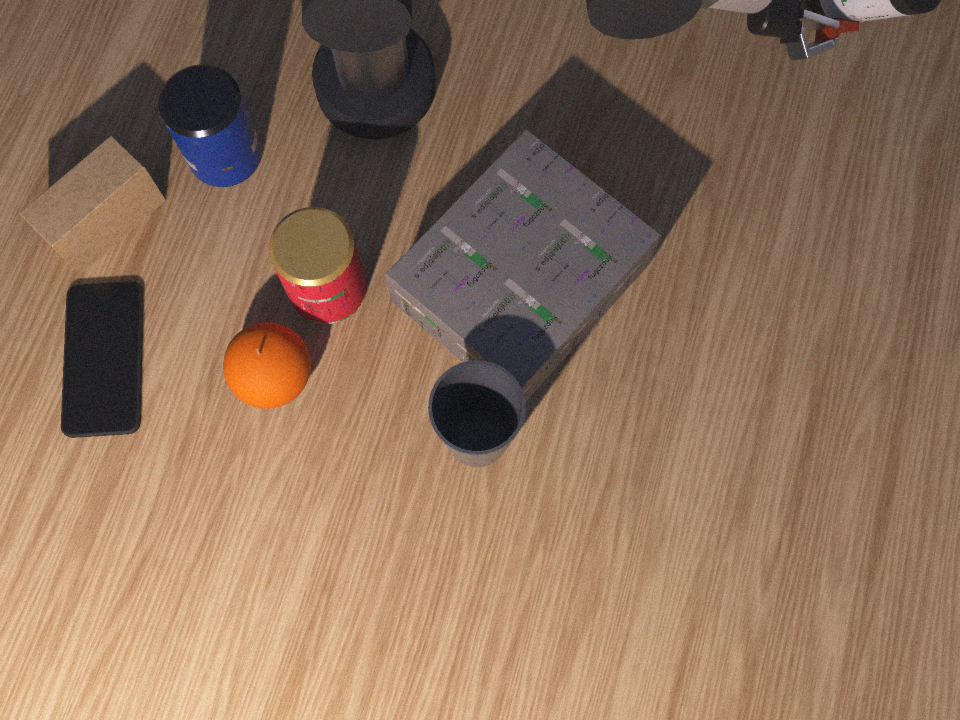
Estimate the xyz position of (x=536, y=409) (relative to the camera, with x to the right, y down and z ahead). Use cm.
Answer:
(5.2, 4.6, 103.2)

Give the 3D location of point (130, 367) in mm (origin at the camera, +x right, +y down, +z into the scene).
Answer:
(-325, 7, 1036)

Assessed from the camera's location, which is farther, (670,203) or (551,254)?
(670,203)

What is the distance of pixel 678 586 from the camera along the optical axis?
38.79 inches

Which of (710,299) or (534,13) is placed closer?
(710,299)

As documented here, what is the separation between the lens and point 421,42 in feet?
3.621

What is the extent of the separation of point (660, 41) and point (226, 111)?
0.449 metres

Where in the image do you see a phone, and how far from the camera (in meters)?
(102, 359), 1.038 meters

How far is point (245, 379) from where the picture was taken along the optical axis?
0.973 meters

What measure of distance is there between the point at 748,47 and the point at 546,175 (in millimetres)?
288

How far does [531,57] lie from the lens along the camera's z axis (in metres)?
1.138

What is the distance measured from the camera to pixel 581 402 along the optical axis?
1034 millimetres

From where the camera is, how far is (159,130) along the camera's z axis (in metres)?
1.115

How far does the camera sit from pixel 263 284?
1068mm

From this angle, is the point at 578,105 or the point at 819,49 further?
the point at 578,105

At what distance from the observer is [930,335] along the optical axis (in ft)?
3.450

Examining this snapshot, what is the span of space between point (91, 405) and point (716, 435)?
575mm

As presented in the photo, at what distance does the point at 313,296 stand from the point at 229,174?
0.180 m
